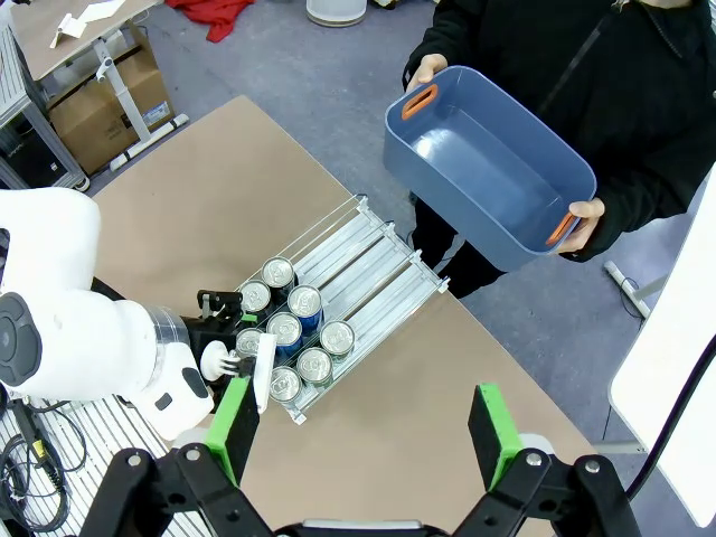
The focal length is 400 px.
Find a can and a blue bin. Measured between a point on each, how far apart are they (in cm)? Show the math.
Can: pixel (314, 364), depth ≈ 56.4 cm
Blue bin: pixel (465, 145), depth ≈ 60.8 cm
Gap across the image ≈ 41.0 cm
Depth gap = 60.8 − 56.4 = 4.4 cm
Straight-line distance = √(gap across the image² + depth gap²) = √(41.0² + 4.4²) = 41.2 cm
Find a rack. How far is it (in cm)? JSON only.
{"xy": [371, 280], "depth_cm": 75.9}
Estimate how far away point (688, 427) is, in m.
0.703
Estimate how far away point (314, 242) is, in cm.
78.3
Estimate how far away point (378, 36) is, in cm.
223.9
